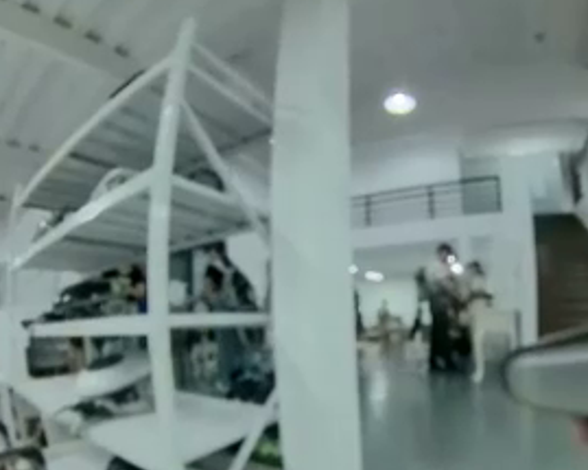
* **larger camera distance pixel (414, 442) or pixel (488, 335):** Pixel (488, 335).
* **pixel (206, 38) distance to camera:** 2.1 metres.
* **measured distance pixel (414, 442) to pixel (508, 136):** 6.5 metres.
